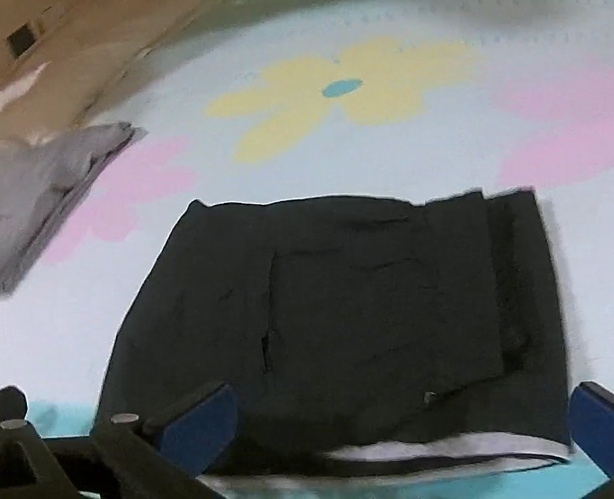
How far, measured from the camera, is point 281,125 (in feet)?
1.769

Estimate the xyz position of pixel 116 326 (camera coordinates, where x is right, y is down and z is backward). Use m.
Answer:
(-0.161, 0.060, -0.407)

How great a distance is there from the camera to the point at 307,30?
0.726m

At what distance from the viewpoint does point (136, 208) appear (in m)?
0.526

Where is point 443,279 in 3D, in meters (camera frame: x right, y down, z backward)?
(0.078, 0.017, -0.289)

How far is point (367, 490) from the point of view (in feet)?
0.770

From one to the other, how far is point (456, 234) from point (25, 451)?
0.275 m

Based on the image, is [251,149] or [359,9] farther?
[359,9]

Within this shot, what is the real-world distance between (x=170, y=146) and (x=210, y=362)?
355mm

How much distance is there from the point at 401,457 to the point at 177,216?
330 millimetres

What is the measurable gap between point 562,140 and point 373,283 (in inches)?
8.23

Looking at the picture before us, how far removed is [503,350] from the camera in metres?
0.246

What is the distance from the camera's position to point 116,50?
0.879 meters

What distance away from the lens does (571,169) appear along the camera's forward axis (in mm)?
349

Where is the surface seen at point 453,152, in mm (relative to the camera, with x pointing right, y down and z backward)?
(119, -82, -410)

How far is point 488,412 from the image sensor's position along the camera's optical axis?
22.9 centimetres

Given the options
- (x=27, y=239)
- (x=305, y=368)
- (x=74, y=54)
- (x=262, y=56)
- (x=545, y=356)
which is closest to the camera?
(x=545, y=356)

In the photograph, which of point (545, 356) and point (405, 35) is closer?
point (545, 356)

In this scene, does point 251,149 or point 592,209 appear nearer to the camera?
point 592,209

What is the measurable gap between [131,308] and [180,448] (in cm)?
30.5

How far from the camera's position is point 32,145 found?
730 millimetres

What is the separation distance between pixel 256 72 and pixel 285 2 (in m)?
0.283

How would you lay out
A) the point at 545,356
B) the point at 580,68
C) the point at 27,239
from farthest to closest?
1. the point at 27,239
2. the point at 580,68
3. the point at 545,356
